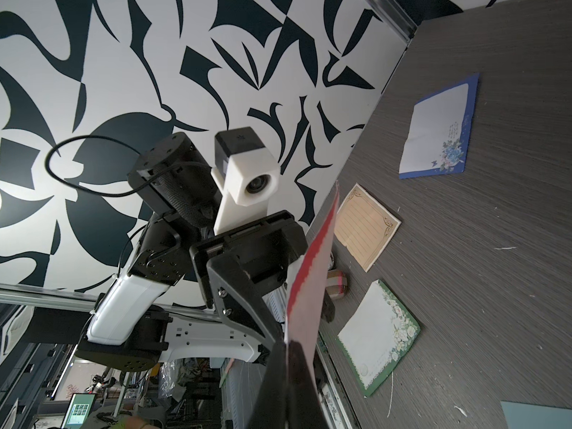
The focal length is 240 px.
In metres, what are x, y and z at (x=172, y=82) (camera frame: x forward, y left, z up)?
(0.545, 0.252, 0.273)

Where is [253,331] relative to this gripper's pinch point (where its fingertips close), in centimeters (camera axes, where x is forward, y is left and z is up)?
(9.8, 2.9, -3.7)

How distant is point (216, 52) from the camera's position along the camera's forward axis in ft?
1.783

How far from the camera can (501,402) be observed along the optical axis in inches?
11.14

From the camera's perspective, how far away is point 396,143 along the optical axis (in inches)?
20.99

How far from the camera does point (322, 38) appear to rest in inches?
23.05

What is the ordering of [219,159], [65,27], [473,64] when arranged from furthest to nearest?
[65,27] > [473,64] > [219,159]

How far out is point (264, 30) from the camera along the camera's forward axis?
54.8 centimetres

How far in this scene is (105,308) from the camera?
1.186 feet

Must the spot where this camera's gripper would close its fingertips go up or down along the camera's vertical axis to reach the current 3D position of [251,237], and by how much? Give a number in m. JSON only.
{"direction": "up", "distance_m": 0.032}

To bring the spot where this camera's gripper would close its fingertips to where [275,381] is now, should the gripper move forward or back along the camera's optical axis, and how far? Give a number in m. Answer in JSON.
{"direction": "back", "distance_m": 0.023}

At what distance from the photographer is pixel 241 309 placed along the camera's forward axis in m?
0.203

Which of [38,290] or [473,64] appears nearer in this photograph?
[473,64]

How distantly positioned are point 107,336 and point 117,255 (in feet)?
1.152

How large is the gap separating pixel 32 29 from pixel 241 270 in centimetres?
61.3

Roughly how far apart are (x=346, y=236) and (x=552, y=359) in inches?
14.90

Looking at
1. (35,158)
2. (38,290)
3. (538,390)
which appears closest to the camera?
(538,390)

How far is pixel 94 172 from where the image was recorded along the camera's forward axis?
1.888 ft

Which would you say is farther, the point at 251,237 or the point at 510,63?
the point at 510,63

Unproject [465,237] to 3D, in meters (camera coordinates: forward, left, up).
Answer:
(0.364, -0.279, -0.034)

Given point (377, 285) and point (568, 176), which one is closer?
point (568, 176)

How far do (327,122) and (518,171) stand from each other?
0.452 m

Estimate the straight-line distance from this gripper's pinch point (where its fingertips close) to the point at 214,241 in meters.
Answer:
0.140

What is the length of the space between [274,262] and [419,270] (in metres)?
0.311

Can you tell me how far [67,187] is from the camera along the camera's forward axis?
1.879 feet

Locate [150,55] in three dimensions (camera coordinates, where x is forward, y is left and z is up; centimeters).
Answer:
(51.4, 28.3, 31.1)

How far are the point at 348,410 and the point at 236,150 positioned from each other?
52.4cm
